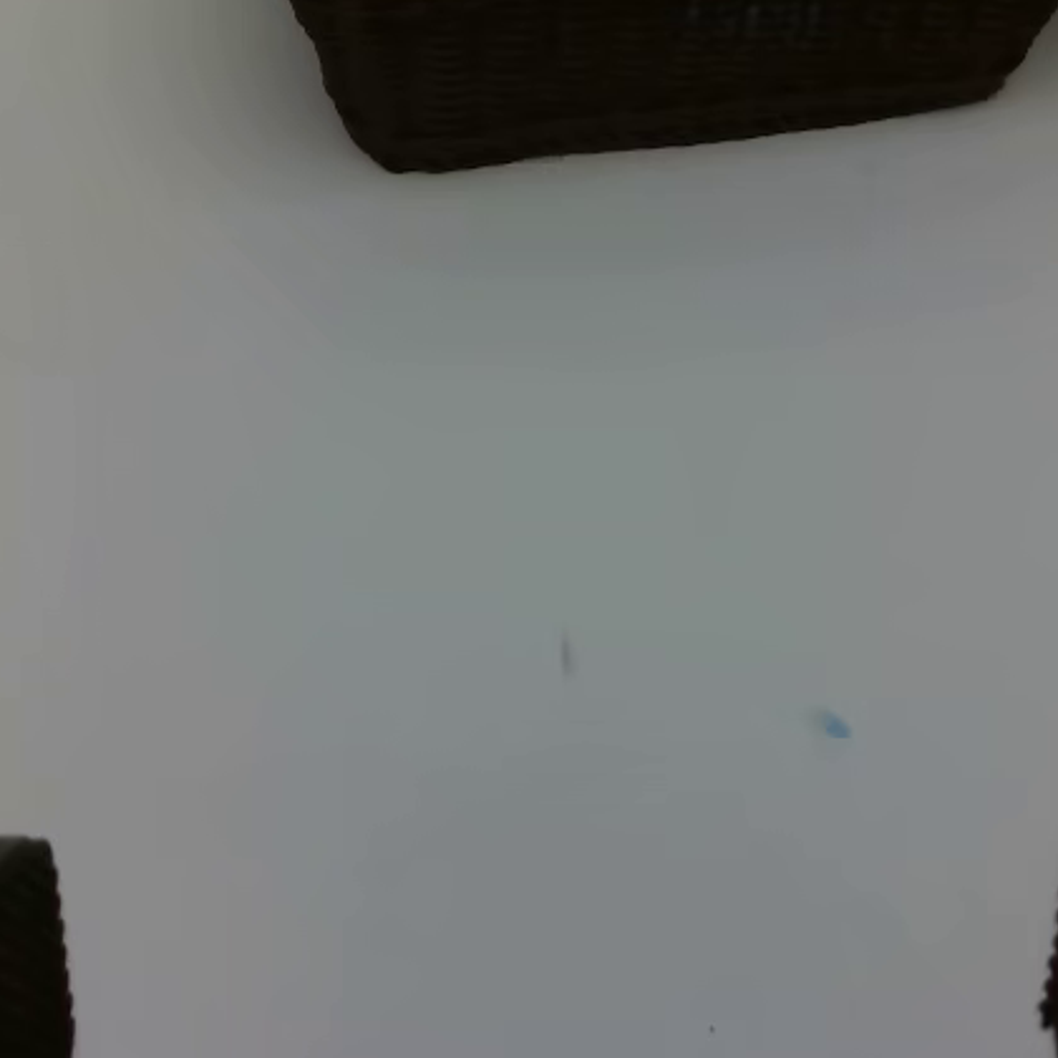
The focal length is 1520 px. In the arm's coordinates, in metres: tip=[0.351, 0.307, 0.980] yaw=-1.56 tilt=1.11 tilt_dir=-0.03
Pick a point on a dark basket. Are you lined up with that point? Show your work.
Dark basket: pixel (489, 28)
Going straight down, the gripper lands: below the image
Error right in the image ≈ 0.002 m
Error up in the image ≈ 0.378 m
Image right, in the arm's axes = (cos(yaw), sin(yaw)) = (cos(-1.56), sin(-1.56)) = (0.011, -1.000)
Image up, in the arm's axes = (-sin(yaw), cos(yaw)) = (1.000, 0.011)
Move = error right × image right + error up × image up = 0.002 × (0.011, -1.000) + 0.378 × (1.000, 0.011) = (0.378, 0.002) m
Target = tip + move = (0.351, 0.307) + (0.378, 0.002) = (0.729, 0.309) m
Distance to move = √(0.378² + 0.002²) = 0.378 m
Lined up (within 0.02 m)? 0.378 ≥ 0.02, so no
